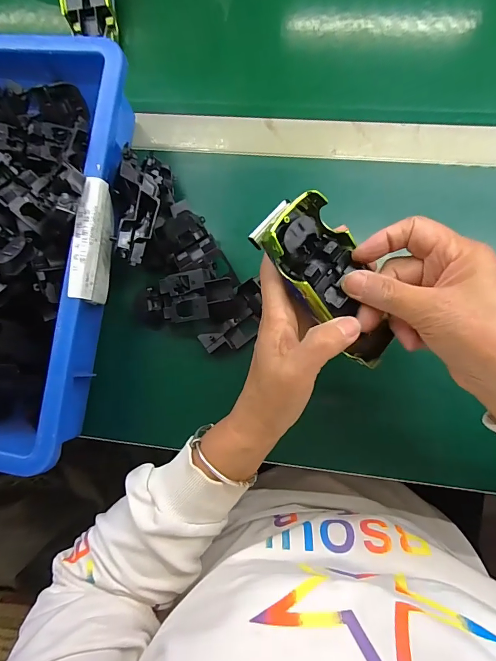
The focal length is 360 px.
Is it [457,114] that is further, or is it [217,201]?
[217,201]

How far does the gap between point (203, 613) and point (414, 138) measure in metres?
0.43

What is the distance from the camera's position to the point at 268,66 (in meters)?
0.40

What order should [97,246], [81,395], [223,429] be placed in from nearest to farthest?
[223,429] < [97,246] < [81,395]

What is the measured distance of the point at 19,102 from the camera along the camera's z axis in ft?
1.18

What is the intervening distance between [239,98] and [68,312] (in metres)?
0.30

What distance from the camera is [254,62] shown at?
0.40 metres

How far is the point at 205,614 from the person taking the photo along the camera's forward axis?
208mm

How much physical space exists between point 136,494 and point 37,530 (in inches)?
26.96

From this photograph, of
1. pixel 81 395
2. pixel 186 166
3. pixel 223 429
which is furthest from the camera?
pixel 186 166

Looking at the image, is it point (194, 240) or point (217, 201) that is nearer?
point (194, 240)

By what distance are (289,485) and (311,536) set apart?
9.0 cm

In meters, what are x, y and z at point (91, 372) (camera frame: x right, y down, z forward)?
(-0.149, 0.040, 0.345)

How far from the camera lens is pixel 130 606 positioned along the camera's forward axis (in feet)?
0.87

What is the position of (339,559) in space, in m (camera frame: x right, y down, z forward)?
(0.073, 0.181, 0.286)

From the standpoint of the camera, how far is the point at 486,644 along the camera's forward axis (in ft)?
0.63

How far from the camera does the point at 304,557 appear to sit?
0.942ft

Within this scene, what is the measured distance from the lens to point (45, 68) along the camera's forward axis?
1.097 ft

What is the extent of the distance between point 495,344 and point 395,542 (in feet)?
0.62

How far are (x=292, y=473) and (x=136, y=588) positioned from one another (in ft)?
0.59

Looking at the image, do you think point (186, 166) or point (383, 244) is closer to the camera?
point (383, 244)

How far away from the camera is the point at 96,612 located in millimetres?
249

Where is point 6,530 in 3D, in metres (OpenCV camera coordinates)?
(-0.508, 0.419, 0.762)
